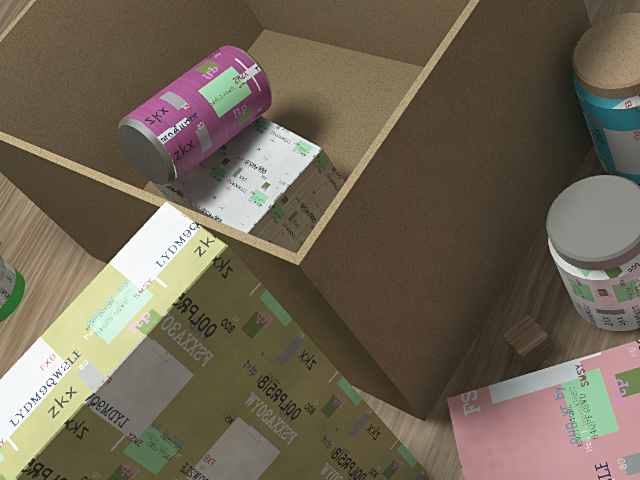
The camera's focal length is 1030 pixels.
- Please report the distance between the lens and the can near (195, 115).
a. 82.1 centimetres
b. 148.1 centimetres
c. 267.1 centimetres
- a
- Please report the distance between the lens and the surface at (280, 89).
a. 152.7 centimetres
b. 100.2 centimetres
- b
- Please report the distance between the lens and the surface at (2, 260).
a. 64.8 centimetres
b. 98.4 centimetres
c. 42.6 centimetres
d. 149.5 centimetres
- b
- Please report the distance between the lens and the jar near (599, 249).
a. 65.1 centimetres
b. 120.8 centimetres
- a
